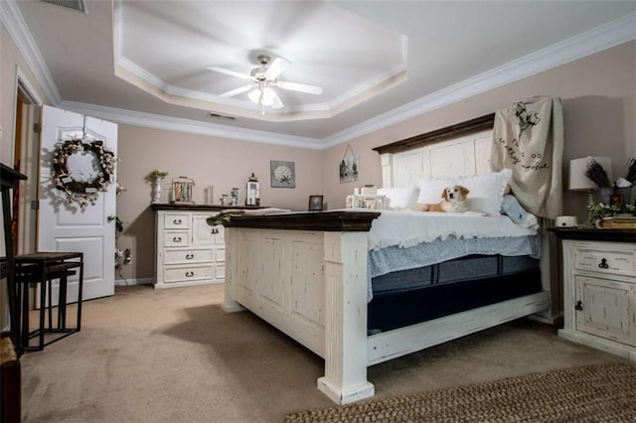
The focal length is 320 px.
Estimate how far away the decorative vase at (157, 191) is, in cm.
447.7
